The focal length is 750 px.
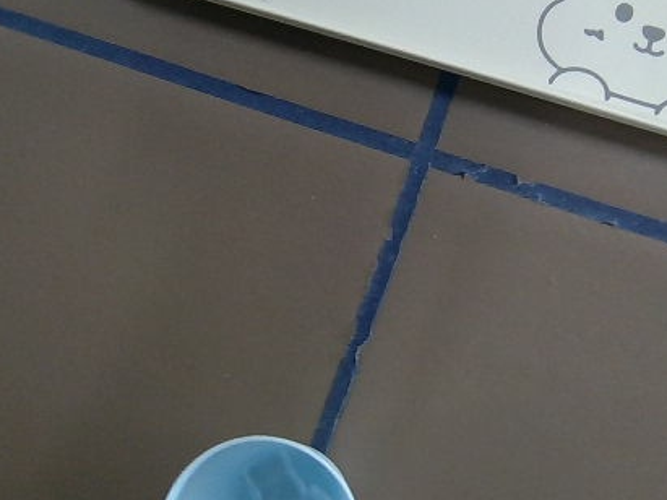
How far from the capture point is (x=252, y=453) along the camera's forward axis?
12.12 inches

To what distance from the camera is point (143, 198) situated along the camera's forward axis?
38.7 cm

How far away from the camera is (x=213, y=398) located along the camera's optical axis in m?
0.367

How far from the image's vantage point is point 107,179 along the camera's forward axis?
1.279 ft

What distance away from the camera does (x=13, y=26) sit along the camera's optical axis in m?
0.408

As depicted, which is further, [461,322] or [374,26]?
[374,26]

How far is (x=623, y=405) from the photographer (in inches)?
13.81

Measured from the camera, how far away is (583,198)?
0.368m

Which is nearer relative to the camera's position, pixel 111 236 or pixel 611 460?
pixel 611 460

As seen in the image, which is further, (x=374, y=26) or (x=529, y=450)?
(x=374, y=26)

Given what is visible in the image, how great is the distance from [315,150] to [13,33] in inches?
6.93

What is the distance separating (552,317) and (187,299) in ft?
0.590

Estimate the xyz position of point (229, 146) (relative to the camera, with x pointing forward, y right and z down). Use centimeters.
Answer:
(38.7, -5.3, -5.3)

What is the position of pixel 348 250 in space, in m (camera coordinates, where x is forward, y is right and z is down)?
(0.373, 0.007, 0.000)

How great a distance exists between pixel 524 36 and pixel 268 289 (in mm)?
183

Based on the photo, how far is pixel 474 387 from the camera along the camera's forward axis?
35.8 cm

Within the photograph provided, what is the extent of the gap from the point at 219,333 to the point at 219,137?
101 millimetres

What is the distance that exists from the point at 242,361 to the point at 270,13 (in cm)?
17.7

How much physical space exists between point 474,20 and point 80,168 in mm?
217

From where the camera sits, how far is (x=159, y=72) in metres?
0.397

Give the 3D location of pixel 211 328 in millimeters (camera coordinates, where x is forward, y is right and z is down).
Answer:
(373, -60, 39)
